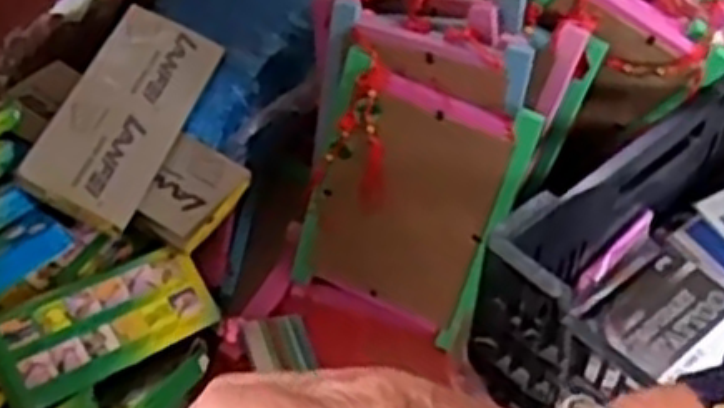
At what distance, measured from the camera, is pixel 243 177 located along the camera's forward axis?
33.43 inches

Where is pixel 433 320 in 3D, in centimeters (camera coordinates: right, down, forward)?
(5.9, 9.7, 89.6)

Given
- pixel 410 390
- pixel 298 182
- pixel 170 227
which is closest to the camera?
pixel 410 390

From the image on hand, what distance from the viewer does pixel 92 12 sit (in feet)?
3.122

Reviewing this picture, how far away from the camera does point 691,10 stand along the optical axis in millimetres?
882

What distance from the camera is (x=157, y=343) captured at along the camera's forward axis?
0.794m

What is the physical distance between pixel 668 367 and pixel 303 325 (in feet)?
0.966

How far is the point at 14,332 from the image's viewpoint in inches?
28.31

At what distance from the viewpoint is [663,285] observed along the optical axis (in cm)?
89.0

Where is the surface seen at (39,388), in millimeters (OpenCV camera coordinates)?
(-219, 126, 715)

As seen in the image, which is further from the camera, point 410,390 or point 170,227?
point 170,227

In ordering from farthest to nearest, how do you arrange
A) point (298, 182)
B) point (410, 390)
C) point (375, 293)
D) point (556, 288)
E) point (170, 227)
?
point (298, 182) → point (375, 293) → point (170, 227) → point (556, 288) → point (410, 390)

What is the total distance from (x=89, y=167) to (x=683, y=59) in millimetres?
472

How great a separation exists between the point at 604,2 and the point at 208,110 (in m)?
0.334

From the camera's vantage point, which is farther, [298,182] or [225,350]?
[298,182]

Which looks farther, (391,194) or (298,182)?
(298,182)

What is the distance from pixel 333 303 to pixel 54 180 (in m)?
0.273

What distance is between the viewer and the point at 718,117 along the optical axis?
35.98 inches

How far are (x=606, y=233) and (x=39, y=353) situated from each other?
0.460 m

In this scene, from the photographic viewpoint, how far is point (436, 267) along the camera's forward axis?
2.835 feet

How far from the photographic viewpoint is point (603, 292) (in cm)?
88.3

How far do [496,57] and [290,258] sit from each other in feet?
0.888

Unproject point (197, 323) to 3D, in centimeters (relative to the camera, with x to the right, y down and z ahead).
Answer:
(-12.8, 9.3, 82.4)
